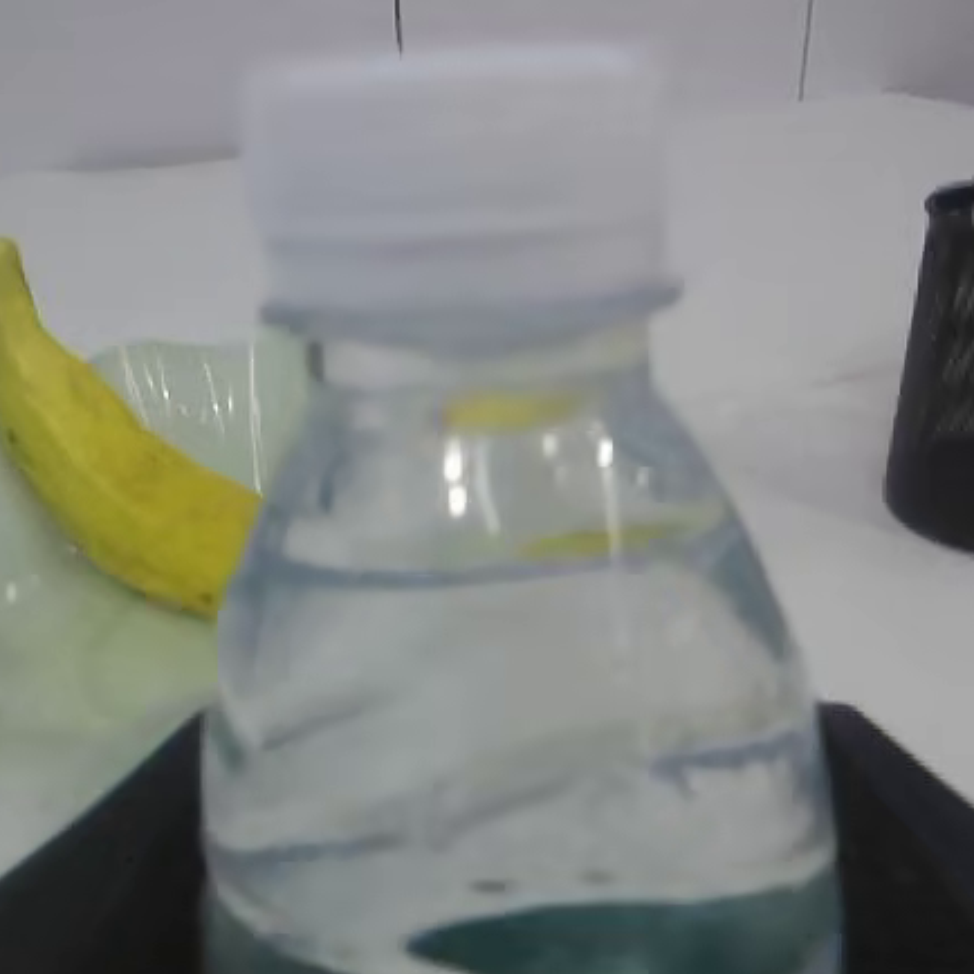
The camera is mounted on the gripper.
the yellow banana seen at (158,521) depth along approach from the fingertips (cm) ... 19
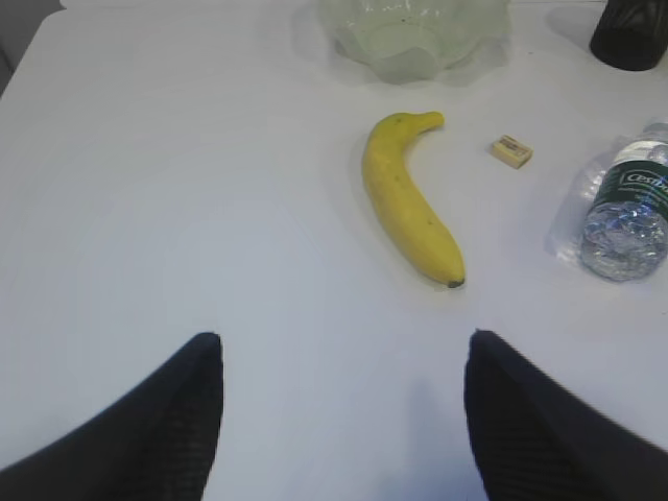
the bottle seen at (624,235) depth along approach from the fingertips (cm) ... 25
